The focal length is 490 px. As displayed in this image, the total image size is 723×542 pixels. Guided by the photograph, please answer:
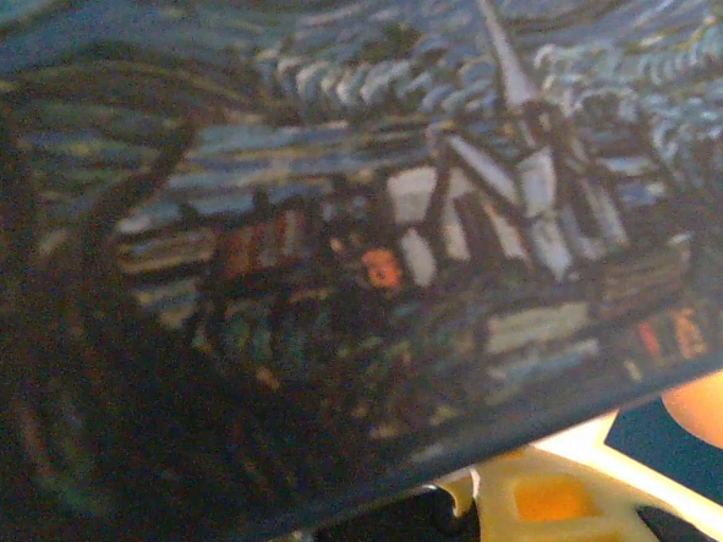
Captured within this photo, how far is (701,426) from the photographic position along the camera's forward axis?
2.185 feet

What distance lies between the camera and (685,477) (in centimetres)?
65.4

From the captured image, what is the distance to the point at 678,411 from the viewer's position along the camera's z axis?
2.252ft

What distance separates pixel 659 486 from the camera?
2.180ft

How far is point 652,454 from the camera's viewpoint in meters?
0.682
